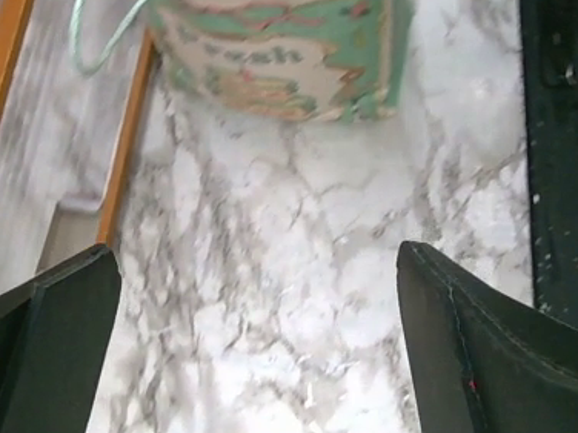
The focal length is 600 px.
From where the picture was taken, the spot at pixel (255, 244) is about 51.3 cm away.
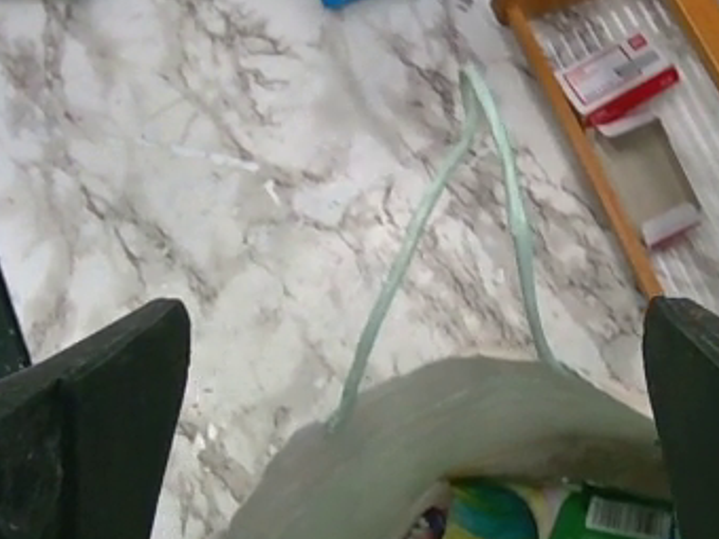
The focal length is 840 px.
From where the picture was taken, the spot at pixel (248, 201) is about 54.4 cm away.
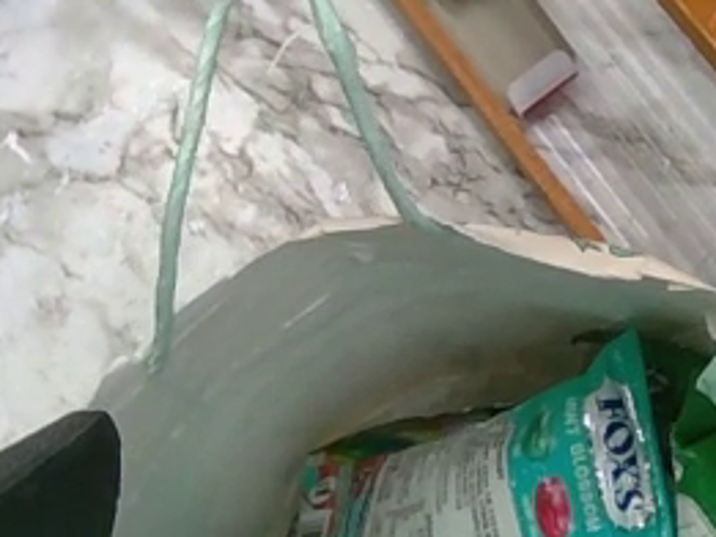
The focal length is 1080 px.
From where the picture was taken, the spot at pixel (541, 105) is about 50.9 cm away.
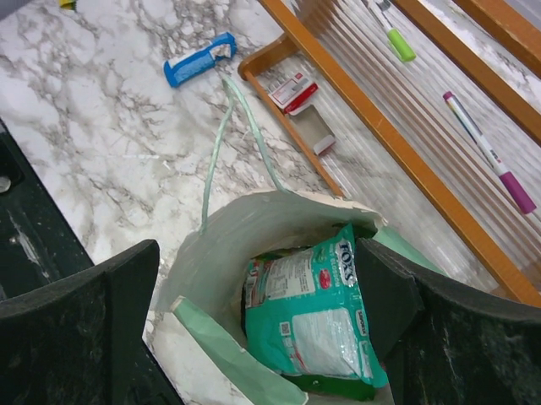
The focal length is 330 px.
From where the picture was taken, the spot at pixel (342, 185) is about 49.2 cm away.
